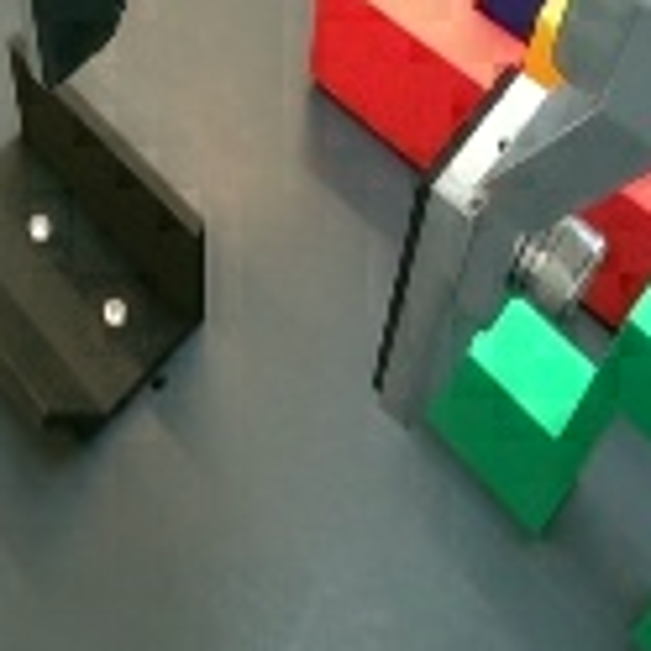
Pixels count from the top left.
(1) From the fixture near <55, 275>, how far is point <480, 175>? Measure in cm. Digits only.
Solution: 27.5
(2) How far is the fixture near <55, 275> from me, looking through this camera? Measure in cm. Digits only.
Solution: 35.0
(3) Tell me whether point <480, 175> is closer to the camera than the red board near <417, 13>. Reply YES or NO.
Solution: YES.
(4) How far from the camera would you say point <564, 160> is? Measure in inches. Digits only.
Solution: 4.1
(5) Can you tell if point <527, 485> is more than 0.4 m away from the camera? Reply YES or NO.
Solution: NO.
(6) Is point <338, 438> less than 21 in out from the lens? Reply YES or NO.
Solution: YES.
